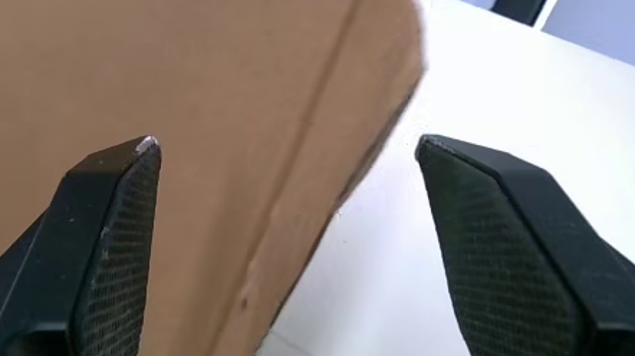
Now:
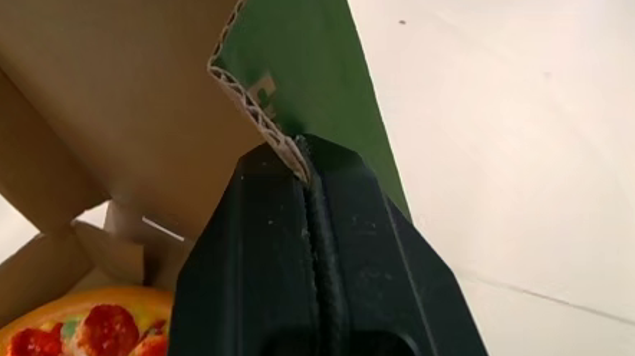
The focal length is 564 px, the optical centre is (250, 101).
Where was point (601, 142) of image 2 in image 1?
hidden
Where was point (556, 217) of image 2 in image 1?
[410, 291]
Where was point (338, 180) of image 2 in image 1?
on the gripper
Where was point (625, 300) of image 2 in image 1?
out of view
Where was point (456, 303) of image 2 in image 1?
on the gripper
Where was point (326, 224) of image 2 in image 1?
on the gripper
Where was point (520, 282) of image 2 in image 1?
out of view
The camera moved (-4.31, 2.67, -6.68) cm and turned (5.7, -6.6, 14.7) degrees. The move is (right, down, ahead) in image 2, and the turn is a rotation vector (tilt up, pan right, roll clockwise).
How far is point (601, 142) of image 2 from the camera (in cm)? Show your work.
Match in image 1: hidden, so can't triangulate
Depth ≈ 36.8 cm
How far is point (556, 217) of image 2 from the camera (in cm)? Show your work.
Match in image 1: (410, 291)
Lens distortion: small
Without the rotation = (410, 291) rotated by (-5.7, 6.6, -14.7) degrees = (545, 305)
Disparity in y = 305 - 217 = 88 px
Pixels from centre = 305 - 101 = 204 px
Depth = (focal length × move down - pixels from centre × move ahead) / disparity = (564 × 2.67 - 204 × (-6.68)) / 88 = (1505.88 - (-1362.72)) / 88 = 2868.6 / 88 = 32.6 cm
